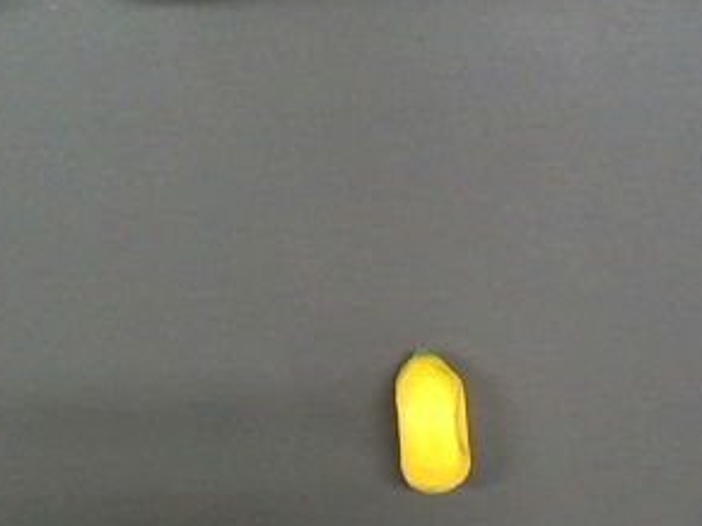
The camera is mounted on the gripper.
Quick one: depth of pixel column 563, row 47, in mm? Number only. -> 550
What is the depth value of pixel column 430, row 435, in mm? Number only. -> 532
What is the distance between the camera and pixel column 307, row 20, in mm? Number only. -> 565
